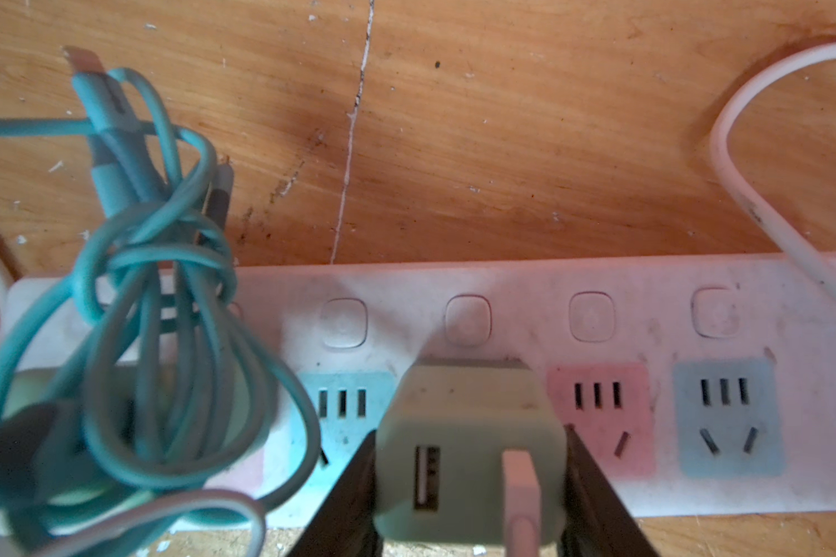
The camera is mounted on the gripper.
Input: To crop this photo so the power strip at (815, 316) is cut out but the plug at (469, 448) stays in, which side should be trimmed: right or left?
(A) right (B) left
Output: A
Input: Taking horizontal pixel position as a number rising toward the right, does the power strip at (815, 316) score higher than the plug at (469, 448)?
(A) yes (B) no
Output: A
Input: Using a camera frame where z increases straight out from the lens, is the z value of the pink connector at (521, 493) smaller than that of the power strip at (815, 316)?
(A) yes (B) no
Output: A
Input: If they were exactly equal in size, which would fill more of the frame: the pink connector at (521, 493) or the power strip at (815, 316)?
(A) the pink connector (B) the power strip
Output: A
